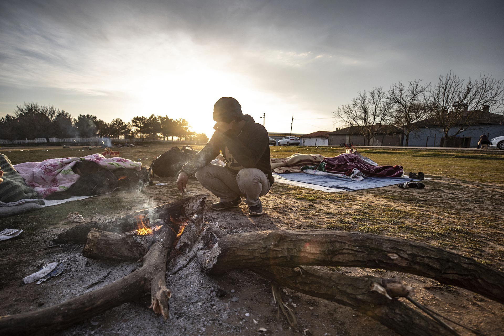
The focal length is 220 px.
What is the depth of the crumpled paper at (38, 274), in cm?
170.9
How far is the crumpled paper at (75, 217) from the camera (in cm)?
284.4
